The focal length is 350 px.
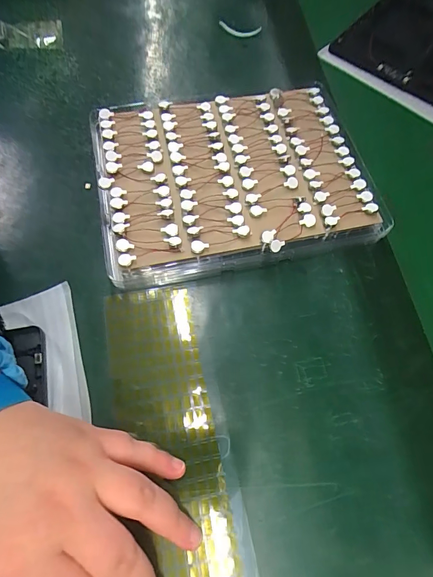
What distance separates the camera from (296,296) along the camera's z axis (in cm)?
25.8

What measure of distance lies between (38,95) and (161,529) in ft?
1.261

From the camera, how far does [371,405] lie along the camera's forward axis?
0.226 meters

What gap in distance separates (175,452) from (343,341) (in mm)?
134

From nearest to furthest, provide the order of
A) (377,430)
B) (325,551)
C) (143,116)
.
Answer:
1. (325,551)
2. (377,430)
3. (143,116)

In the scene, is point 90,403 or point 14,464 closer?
point 14,464

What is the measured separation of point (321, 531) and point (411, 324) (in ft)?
0.485

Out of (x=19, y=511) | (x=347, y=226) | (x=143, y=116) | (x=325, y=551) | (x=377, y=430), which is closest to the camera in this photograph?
(x=19, y=511)

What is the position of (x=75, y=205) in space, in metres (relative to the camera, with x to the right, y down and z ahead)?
(-0.118, -0.070, 0.291)

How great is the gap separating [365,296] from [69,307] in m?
0.213

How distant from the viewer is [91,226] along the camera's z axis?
27.8 cm

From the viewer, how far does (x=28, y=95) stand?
34.7cm

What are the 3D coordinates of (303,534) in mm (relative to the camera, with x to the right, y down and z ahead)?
(50, 140, 197)

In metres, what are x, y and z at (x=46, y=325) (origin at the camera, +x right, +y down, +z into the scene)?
(-0.117, 0.025, 0.239)

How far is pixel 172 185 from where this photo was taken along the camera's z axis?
270mm

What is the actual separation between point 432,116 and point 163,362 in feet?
1.158

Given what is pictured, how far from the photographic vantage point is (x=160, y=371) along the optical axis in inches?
9.28

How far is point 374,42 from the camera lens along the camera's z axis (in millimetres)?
362

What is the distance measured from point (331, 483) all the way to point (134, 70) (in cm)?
40.8

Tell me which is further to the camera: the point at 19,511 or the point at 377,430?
the point at 377,430

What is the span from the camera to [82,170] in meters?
0.302

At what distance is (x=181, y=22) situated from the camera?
351 mm
